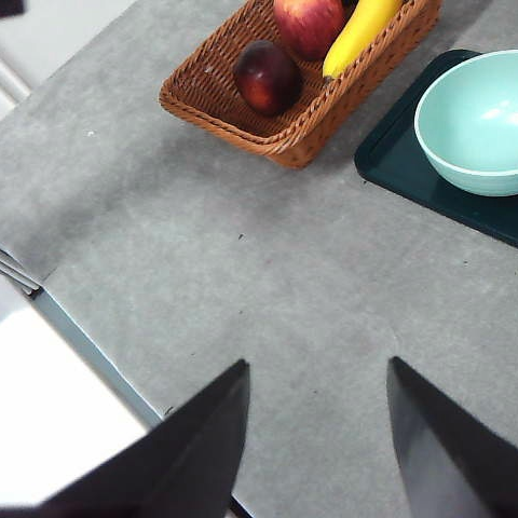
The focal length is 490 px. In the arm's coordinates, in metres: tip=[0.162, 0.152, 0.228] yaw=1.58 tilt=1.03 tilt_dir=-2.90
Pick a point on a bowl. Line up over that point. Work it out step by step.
Bowl: pixel (505, 119)
Where the gripper would land: (441, 507)
Gap right in the picture: about 0.094 m
Gap up in the picture: about 0.277 m
Picture right, in the arm's axes = (cos(yaw), sin(yaw)) = (cos(1.58), sin(1.58)) = (-0.009, 1.000)
Picture up, in the arm's axes = (-sin(yaw), cos(yaw)) = (-1.000, -0.009)
Move = gap right * picture right + gap up * picture up = 0.094 * (-0.009, 1.000) + 0.277 * (-1.000, -0.009) = (-0.278, 0.092) m
Target = tip + move = (0.162, 0.152) + (-0.278, 0.092) = (-0.116, 0.244) m
Distance to move = sqrt((-0.278)^2 + 0.092^2) = 0.293 m
Lined up before moving (within 0.02 m)? 0.293 >= 0.02, so no
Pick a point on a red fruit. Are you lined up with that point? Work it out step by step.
Red fruit: pixel (268, 78)
Where the gripper would land: (441, 507)
Gap right in the picture: about -0.101 m
Gap up in the picture: about 0.358 m
Picture right, in the arm's axes = (cos(yaw), sin(yaw)) = (cos(1.58), sin(1.58)) = (-0.009, 1.000)
Picture up, in the arm's axes = (-sin(yaw), cos(yaw)) = (-1.000, -0.009)
Move = gap right * picture right + gap up * picture up = -0.101 * (-0.009, 1.000) + 0.358 * (-1.000, -0.009) = (-0.357, -0.104) m
Target = tip + move = (0.162, 0.152) + (-0.357, -0.104) = (-0.195, 0.048) m
Distance to move = sqrt((-0.357)^2 + (-0.104)^2) = 0.372 m
Lined up (within 0.02 m)? 0.372 >= 0.02, so no
